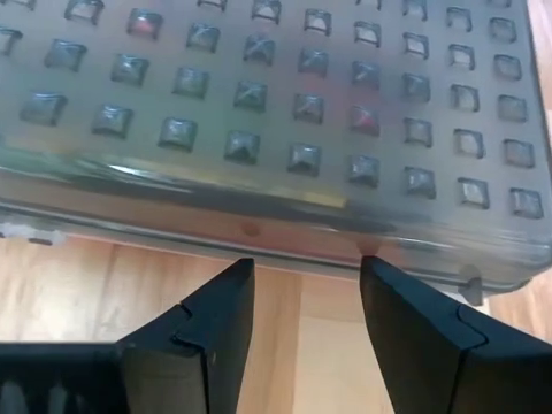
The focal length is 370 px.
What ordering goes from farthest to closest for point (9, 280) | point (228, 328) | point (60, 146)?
point (9, 280) > point (60, 146) > point (228, 328)

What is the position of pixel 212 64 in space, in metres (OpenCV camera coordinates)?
(-0.018, -0.041, 0.107)

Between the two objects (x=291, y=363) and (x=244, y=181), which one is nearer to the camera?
(x=244, y=181)

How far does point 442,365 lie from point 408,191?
51 millimetres

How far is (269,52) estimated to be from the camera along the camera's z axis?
0.367 feet

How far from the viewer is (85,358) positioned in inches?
1.36

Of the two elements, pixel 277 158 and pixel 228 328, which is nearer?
pixel 228 328

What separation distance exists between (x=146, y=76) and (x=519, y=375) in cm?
10.4

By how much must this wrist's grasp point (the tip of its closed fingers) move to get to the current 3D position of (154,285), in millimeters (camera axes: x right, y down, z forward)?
(-57, 11, 35)

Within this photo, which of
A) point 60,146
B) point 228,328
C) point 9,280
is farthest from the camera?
point 9,280

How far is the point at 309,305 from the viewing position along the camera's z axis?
15.3 cm

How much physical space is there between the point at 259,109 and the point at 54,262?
10.0cm

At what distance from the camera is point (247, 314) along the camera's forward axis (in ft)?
0.299

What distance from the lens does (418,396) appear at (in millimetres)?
73

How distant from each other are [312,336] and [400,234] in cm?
6.8

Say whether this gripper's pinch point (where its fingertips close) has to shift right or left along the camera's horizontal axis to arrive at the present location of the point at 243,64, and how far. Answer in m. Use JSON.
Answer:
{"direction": "left", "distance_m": 0.020}

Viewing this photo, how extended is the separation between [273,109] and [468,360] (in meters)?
0.077

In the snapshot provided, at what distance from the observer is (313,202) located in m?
0.099

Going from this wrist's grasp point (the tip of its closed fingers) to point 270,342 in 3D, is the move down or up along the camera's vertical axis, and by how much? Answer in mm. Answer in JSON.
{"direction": "down", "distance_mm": 33}

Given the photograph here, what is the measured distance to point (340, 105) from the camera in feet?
0.360

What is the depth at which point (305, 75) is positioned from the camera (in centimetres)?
11.1

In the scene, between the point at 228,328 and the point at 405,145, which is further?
the point at 405,145

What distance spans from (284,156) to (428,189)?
4.2cm

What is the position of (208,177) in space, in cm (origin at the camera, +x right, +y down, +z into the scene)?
(-1.7, -0.8, 9.6)

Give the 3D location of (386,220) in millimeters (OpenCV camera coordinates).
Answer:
(30, 4, 100)

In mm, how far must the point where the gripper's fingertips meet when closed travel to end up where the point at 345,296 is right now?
54

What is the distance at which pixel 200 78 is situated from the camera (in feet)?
0.344
